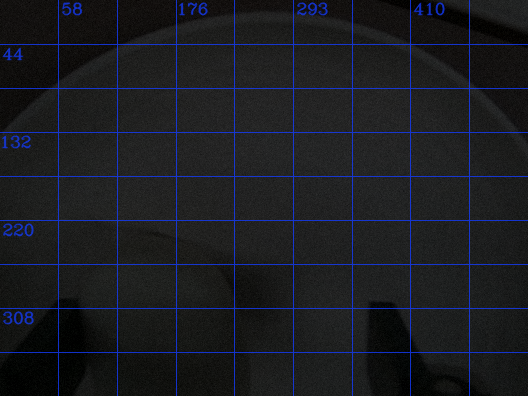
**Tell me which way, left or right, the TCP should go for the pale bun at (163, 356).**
left

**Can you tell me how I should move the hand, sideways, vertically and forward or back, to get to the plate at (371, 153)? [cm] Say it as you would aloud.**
five centimetres to the right, then five centimetres up, then two centimetres forward

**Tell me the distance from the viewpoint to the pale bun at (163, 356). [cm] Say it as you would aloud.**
fourteen centimetres

